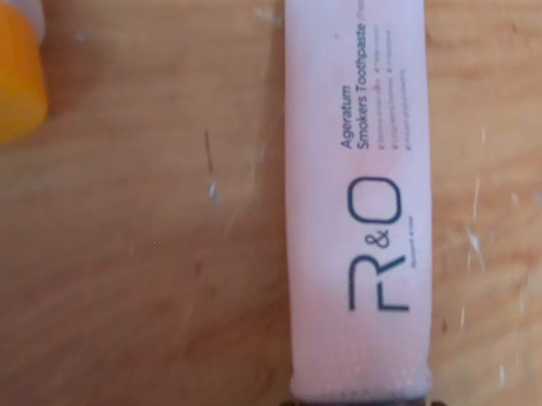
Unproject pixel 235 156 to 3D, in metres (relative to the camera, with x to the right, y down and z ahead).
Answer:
(-0.009, -0.012, 0.122)

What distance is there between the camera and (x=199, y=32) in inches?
5.06

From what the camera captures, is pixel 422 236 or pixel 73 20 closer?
pixel 422 236

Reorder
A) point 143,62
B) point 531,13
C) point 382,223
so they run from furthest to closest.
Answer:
point 531,13
point 143,62
point 382,223

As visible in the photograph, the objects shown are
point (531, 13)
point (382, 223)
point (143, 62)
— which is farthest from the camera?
point (531, 13)

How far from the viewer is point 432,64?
5.36 inches

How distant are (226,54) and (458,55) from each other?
0.260 ft

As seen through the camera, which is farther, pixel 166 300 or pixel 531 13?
pixel 531 13

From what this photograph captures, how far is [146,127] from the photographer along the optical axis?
121 millimetres

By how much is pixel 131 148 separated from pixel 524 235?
12.1 cm

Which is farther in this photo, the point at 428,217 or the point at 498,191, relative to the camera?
the point at 498,191

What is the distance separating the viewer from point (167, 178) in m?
0.118

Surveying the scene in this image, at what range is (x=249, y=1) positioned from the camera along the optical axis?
13.3 centimetres

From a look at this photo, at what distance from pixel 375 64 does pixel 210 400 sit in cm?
9.3

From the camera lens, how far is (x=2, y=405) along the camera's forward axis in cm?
10.4

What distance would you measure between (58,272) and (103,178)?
0.023 meters

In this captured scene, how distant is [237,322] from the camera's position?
0.368 feet

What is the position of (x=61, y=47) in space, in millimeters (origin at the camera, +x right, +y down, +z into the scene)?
(-53, -39, 123)

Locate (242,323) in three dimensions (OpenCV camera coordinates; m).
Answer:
(-0.006, 0.029, 0.112)

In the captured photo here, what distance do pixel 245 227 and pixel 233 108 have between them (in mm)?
33

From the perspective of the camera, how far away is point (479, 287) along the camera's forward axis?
121mm

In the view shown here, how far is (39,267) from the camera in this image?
111 mm

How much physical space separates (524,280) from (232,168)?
9.6 centimetres
